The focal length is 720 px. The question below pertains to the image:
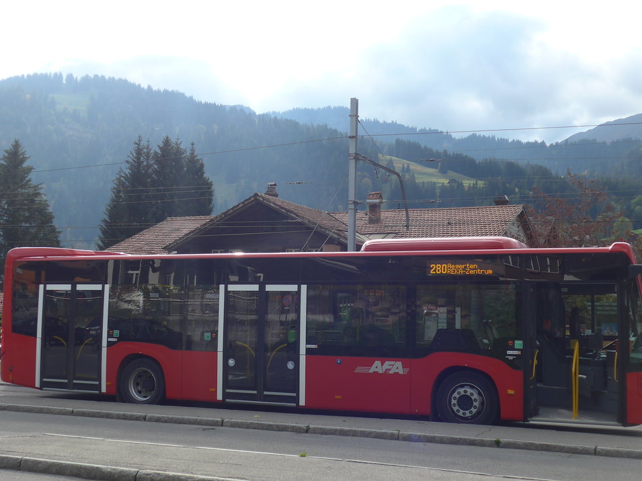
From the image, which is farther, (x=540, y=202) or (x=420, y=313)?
(x=540, y=202)

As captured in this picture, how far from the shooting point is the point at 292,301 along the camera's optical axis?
13436mm

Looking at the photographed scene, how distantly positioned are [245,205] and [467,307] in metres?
26.0

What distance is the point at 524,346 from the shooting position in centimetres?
1175

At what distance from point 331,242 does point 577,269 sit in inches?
909

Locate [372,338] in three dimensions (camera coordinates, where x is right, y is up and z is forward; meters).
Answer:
(0.91, -1.72, 12.70)

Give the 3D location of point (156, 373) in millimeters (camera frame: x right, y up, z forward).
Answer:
(-3251, -2633, 14384)

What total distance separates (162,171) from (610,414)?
68743mm

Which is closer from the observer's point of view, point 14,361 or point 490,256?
point 490,256

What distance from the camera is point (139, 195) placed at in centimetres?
7267

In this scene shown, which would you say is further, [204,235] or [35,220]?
[35,220]

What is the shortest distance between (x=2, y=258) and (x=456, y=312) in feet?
212

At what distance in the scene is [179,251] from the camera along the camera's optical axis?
3864cm

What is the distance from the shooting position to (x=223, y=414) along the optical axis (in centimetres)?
1271

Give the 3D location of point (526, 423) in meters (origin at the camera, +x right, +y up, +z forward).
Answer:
(3.79, -3.38, 13.29)

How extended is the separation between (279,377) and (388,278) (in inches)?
107

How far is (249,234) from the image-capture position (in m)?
37.1

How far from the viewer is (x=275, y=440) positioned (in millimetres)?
10330

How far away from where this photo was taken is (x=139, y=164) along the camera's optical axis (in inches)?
2946

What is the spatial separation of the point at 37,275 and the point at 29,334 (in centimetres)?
129

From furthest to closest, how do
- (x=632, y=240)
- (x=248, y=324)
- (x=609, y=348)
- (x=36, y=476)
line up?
(x=632, y=240) → (x=248, y=324) → (x=609, y=348) → (x=36, y=476)

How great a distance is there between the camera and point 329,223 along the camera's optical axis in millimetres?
36255

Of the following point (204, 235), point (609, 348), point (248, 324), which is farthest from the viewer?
point (204, 235)
